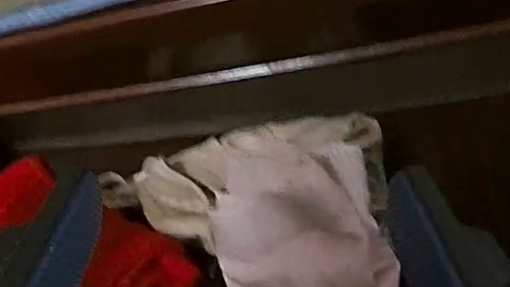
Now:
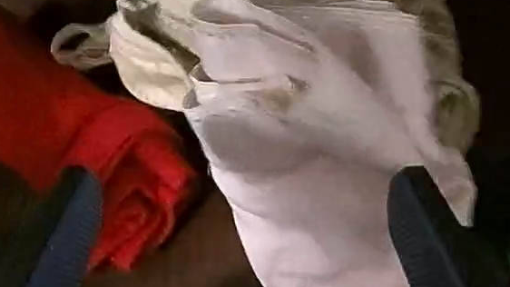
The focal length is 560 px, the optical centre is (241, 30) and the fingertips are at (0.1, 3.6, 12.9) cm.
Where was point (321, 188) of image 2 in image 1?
[297, 260]
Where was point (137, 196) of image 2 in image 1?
out of view
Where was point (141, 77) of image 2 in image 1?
[163, 212]
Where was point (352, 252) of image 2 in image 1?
out of view
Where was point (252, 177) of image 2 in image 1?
[252, 254]
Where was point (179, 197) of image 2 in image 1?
out of view
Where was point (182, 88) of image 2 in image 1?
[192, 220]
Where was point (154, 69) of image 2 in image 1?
[176, 205]
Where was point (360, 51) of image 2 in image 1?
[331, 170]
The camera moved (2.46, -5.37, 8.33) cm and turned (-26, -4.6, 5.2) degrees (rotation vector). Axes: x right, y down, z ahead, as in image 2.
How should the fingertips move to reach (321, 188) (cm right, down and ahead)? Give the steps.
Match in image 1: (297, 260)
Lens distortion: significant, but it mostly cancels in the depth
Corrected for the turn = (297, 260) rotated by (26, 4.6, -5.2) degrees = (346, -12)
Disparity in y = -12 - 188 = -200 px
Pixels from centre = -12 - 30 = -42 px
Depth = (focal length · move down - pixels from centre · move ahead) / disparity = (560 · (-5.37) - (-42) · 8.33) / (-200) = (-3007.2 - (-349.86)) / (-200) = -2657.34 / (-200) = 13.3 cm
Right of the camera ≈ 2.0 cm
Down from the camera ≈ 3.9 cm
Offset = (right, down, depth) - fingertips = (2.0, 3.9, 13.3) - (0.1, 3.6, 12.9) = (1.9, 0.3, 0.4) cm
Between the fingers? yes
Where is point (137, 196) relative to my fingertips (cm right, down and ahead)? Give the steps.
Match in image 1: out of view, so can't triangulate
Depth ≈ 19.4 cm
Right of the camera ≈ -3.7 cm
Down from the camera ≈ 6.0 cm
Offset = (right, down, depth) - fingertips = (-3.7, 6.0, 19.4) - (0.1, 3.6, 12.9) = (-3.8, 2.4, 6.5) cm
Between the fingers? no
